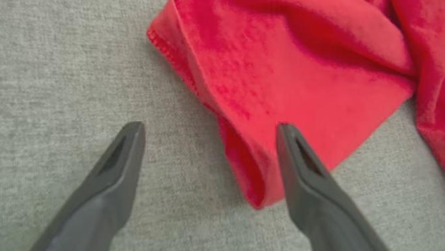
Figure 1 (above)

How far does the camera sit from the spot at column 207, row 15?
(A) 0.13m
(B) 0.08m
A

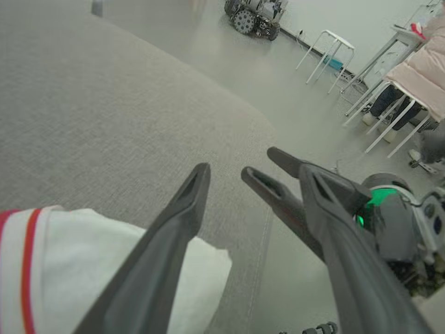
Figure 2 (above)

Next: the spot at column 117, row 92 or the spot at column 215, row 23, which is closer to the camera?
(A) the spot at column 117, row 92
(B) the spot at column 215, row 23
A

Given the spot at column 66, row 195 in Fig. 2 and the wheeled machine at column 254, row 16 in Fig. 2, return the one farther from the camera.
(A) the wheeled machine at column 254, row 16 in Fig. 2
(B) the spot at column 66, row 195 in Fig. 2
A

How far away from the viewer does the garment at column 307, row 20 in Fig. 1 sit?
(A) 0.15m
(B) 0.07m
A

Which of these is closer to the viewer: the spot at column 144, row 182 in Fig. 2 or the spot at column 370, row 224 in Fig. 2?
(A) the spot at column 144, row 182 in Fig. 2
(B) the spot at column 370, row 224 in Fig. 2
B

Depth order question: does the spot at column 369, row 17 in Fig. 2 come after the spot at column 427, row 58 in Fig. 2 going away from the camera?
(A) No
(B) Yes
B

